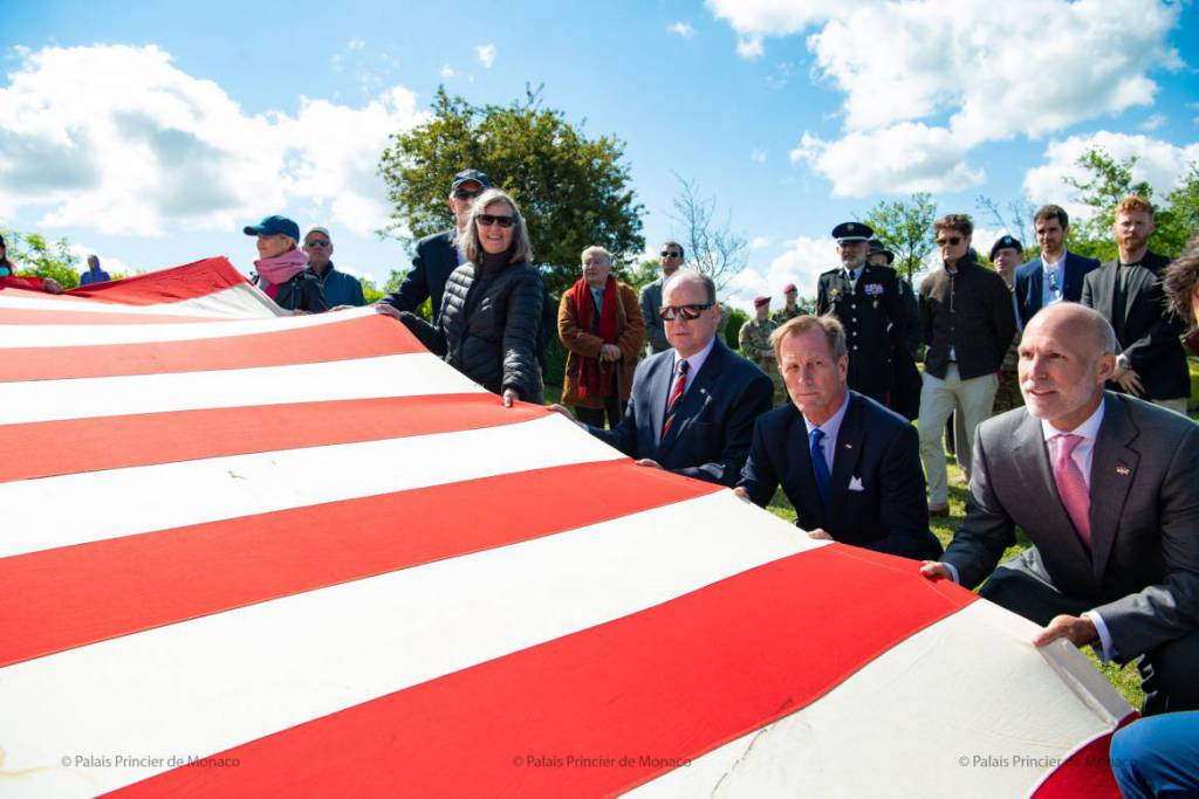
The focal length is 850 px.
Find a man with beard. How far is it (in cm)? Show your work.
Pixel: (1141, 311)
Edges: (1121, 201), (1162, 405)
Size in pixels = sqrt((1162 - 1121)**2 + (405 - 201)**2) = 208 px
Actual size ~ 84.1 cm
Distance = focal length * actual size / size in pixels = 850 * 84.1 / 208 = 343.7 cm
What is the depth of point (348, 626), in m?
1.503
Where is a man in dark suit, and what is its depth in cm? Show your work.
Pixel: (837, 450)
Edges: (775, 333), (895, 553)
Size in pixels = sqrt((895 - 775)**2 + (553 - 333)**2) = 251 px
Actual size ~ 70.6 cm
Distance = focal length * actual size / size in pixels = 850 * 70.6 / 251 = 239.1 cm
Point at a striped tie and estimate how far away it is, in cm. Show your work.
Pixel: (676, 395)
Edges: (663, 438), (685, 360)
Size in pixels = sqrt((685 - 663)**2 + (438 - 360)**2) = 81 px
Actual size ~ 26.0 cm
Distance = focal length * actual size / size in pixels = 850 * 26.0 / 81 = 272.8 cm
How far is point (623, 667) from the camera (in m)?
1.472
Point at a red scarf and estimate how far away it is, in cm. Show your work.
Pixel: (605, 331)
Edges: (597, 395), (608, 276)
Size in pixels = sqrt((608 - 597)**2 + (395 - 276)**2) = 120 px
Actual size ~ 66.8 cm
Distance = focal length * actual size / size in pixels = 850 * 66.8 / 120 = 473.2 cm
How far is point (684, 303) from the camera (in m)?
2.703
